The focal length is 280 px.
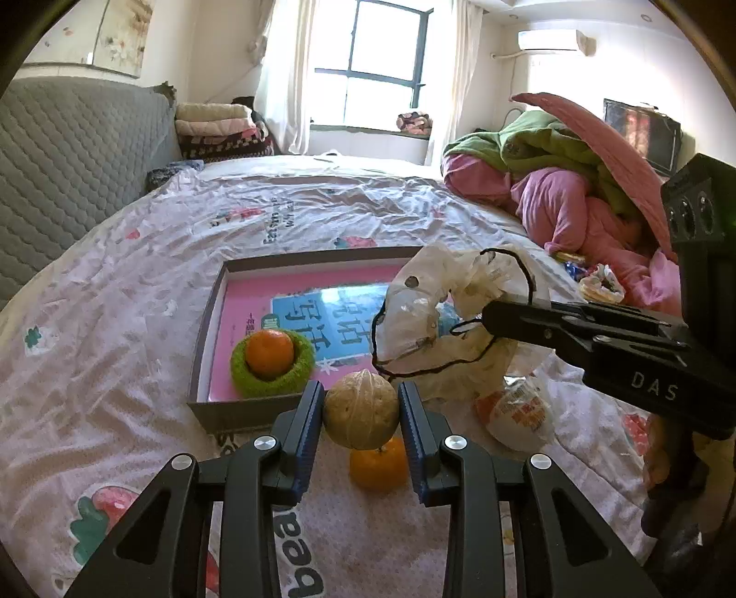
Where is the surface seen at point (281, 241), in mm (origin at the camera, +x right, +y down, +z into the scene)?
(-139, -125, 454)

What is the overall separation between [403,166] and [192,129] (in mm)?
1321

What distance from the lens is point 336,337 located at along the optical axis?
27.4 cm

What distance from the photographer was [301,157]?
4.705 ft

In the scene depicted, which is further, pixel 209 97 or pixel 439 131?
pixel 439 131

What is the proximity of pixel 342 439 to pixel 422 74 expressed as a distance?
4060 millimetres

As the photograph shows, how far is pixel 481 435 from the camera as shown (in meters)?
0.190

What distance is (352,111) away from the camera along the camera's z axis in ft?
9.091

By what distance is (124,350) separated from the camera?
0.706 feet

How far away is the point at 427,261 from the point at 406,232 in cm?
40.9

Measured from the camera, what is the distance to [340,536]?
132mm

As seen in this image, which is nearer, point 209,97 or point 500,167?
point 500,167

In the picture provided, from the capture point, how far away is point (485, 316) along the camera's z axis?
0.468ft

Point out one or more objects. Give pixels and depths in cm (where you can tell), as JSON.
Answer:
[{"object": "bedspread", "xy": [115, 322]}, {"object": "tray", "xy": [211, 299], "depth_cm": 27.0}, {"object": "nested orange", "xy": [271, 351], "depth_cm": 21.3}, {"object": "walnut", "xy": [360, 409], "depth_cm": 10.5}]

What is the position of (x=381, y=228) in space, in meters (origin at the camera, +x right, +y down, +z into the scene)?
(0.036, -0.172, 0.544)

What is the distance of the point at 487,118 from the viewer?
250.8 cm

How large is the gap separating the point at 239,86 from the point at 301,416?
2.901 metres
